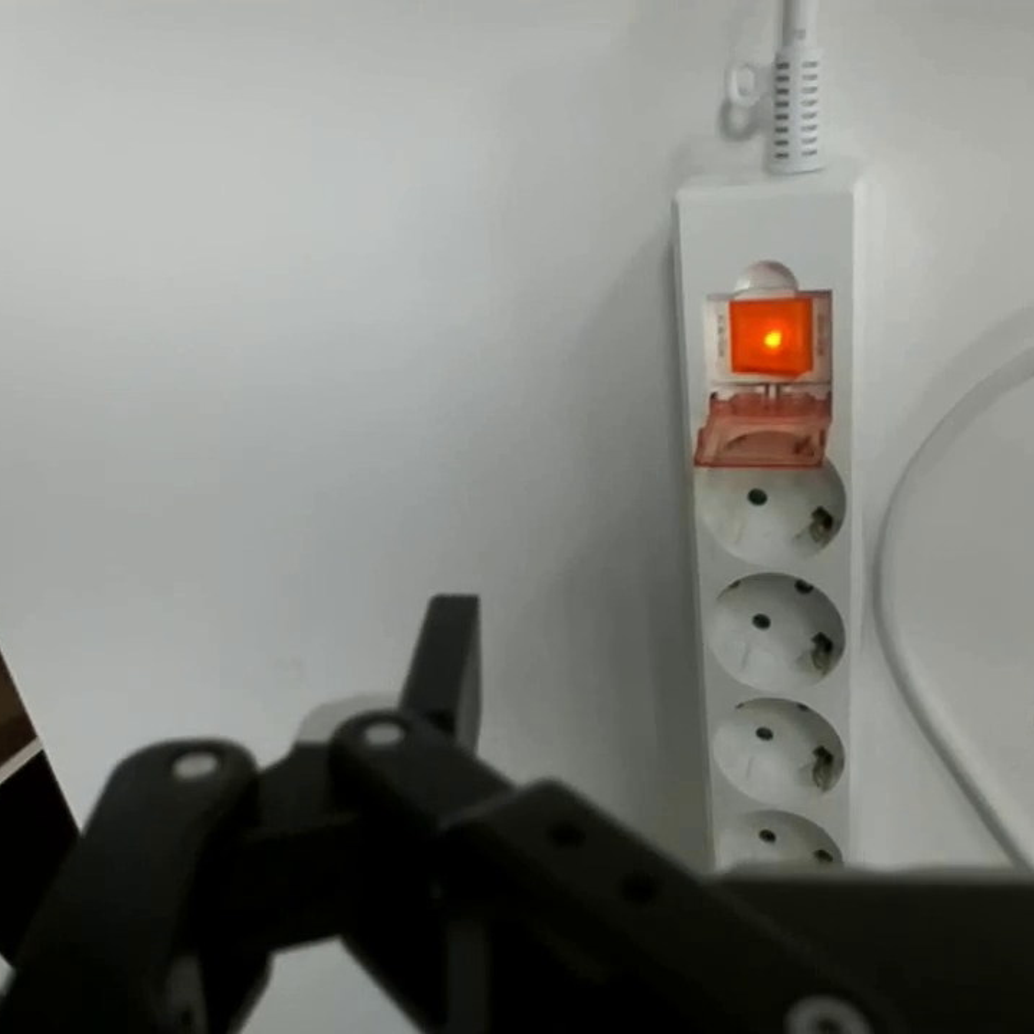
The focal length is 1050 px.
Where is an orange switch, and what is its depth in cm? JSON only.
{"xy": [771, 320], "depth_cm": 29.2}
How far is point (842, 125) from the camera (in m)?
0.297
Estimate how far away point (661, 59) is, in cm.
30.3
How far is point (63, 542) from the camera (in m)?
0.443
